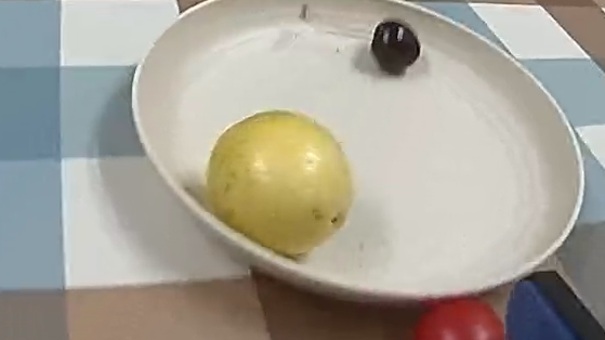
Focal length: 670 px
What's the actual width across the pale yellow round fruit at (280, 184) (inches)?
2.0 in
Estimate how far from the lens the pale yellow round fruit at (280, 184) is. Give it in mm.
216 mm
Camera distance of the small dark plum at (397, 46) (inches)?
12.9 in
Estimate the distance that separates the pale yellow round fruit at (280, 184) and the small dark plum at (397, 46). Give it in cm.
14.1 cm
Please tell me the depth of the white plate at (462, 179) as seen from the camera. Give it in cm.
28.1 cm
